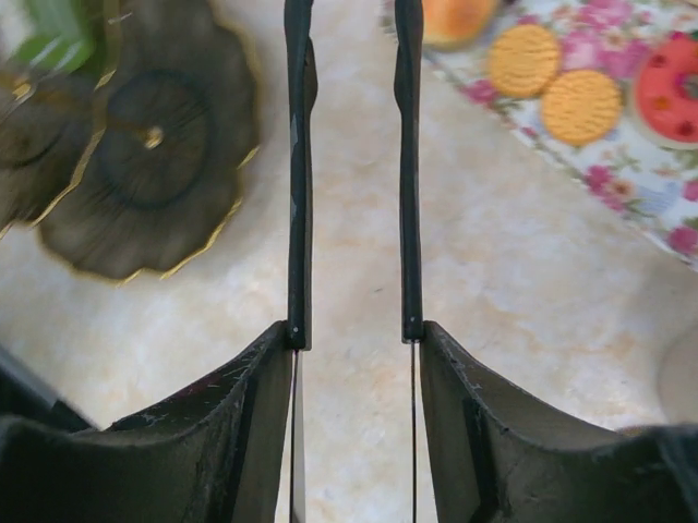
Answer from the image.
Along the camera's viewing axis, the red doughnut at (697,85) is 26.2 centimetres out.
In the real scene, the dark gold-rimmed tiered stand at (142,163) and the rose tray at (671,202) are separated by 40.5 centimetres, point to point.
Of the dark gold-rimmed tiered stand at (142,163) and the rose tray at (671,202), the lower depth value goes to the rose tray.
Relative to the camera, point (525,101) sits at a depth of 31.6 centimetres.
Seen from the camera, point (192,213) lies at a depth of 38.2 centimetres.
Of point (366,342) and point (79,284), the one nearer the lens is point (366,342).
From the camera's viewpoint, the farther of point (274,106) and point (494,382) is point (274,106).
